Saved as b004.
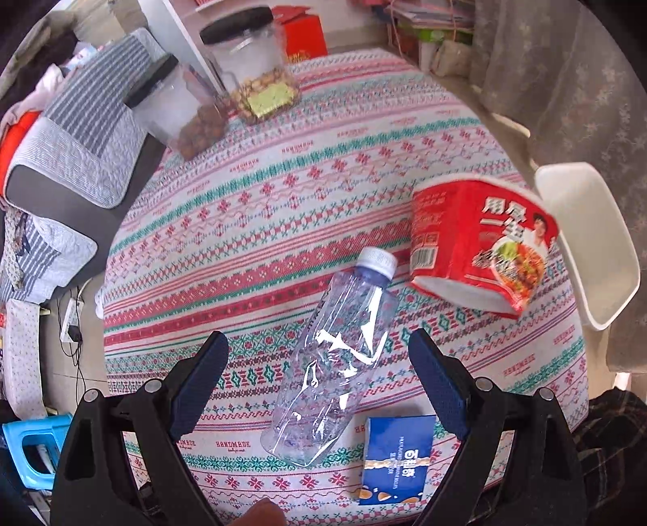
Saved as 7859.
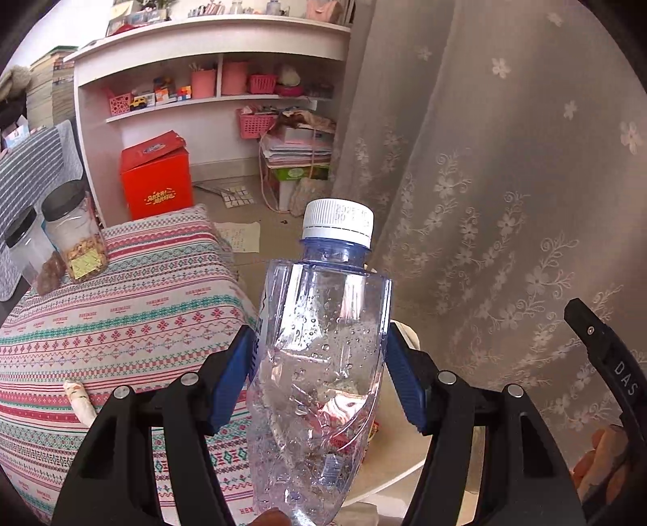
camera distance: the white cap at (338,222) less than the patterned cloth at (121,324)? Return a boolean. True
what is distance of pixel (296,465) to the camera 3.1 inches
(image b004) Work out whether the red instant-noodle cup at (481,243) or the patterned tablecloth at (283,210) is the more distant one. The patterned tablecloth
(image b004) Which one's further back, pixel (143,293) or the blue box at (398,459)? Pixel (143,293)
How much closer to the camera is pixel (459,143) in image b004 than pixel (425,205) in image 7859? 7.1 inches
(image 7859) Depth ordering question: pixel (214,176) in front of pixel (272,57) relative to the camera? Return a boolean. False
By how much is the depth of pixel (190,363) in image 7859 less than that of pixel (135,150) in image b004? 7.9 inches
